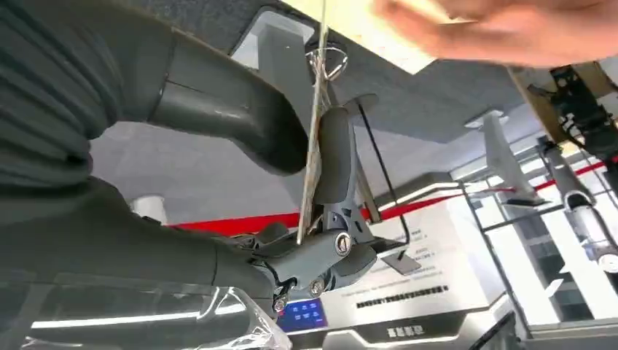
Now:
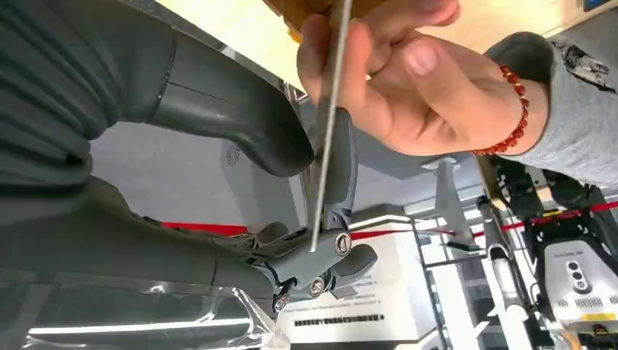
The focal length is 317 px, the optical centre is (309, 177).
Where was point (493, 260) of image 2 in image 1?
[573, 209]
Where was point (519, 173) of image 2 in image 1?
[591, 108]
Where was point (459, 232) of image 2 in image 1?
[519, 188]
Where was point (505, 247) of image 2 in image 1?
[585, 193]
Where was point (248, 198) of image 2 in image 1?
[298, 183]
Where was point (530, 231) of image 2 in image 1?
[613, 170]
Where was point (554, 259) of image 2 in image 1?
out of view
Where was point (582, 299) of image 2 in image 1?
out of view
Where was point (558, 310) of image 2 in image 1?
out of view
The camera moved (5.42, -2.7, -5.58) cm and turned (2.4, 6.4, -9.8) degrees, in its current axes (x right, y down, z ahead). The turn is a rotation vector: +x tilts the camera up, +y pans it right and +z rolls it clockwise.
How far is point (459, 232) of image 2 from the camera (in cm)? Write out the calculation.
Match in image 1: (519, 188)
Lens distortion: small
Without the rotation = (519, 188) rotated by (-2.4, -6.4, 9.8) degrees = (467, 231)
Parallax in x = 467 − 459 = 8 px, too small to triangulate
Estimated depth ≈ 320.8 cm
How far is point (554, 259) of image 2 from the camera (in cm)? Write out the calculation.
Match in image 1: out of view, so can't triangulate
Estimated depth ≈ 143.1 cm
